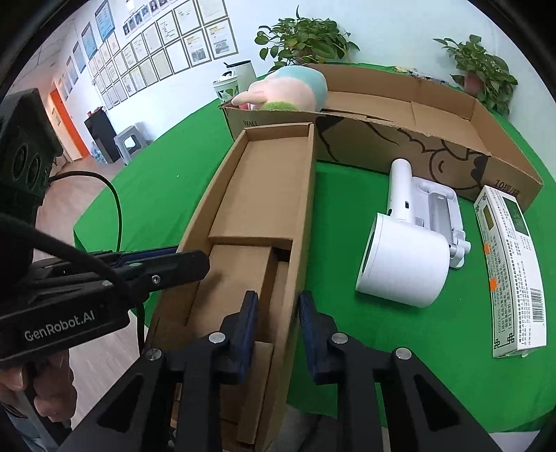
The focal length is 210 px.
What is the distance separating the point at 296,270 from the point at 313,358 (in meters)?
0.06

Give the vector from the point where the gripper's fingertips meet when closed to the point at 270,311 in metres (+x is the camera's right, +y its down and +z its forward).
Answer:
(-0.006, 0.013, 0.016)

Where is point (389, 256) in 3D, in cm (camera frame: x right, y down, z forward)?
(7.8, 1.1, 13.5)

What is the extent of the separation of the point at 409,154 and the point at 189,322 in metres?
0.29

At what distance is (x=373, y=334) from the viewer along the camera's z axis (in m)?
0.15

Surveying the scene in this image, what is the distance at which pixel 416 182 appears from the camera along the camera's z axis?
0.21m

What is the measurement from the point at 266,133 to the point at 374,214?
155mm

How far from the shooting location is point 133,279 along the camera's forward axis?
3.43 inches

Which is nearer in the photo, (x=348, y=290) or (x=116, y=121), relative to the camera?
(x=348, y=290)

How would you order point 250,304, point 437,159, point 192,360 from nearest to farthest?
point 192,360
point 250,304
point 437,159

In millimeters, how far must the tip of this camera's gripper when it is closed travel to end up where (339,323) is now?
65

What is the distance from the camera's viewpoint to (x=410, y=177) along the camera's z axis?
20.0 cm

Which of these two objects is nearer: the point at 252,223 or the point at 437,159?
the point at 252,223

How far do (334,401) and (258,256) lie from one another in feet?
0.42

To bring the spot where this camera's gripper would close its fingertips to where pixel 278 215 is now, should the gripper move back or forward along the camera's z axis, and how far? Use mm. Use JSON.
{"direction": "forward", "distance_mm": 39}

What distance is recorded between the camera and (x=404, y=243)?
0.432 ft

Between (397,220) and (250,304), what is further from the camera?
(397,220)

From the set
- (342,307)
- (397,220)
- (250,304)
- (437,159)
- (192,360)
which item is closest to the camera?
(192,360)

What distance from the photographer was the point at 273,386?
3.68 inches

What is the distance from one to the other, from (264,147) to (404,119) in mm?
328

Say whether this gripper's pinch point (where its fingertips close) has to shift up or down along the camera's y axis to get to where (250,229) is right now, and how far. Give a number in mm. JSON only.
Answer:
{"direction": "up", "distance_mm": 45}

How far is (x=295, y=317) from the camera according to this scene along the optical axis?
0.12m

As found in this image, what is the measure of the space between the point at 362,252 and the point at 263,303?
0.11m

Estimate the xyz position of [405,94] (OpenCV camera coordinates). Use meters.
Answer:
(0.328, -0.373, 0.377)

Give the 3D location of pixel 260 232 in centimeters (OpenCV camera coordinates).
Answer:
(-1.3, -0.6, 16.1)

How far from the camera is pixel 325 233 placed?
0.688 feet

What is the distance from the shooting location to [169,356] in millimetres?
68
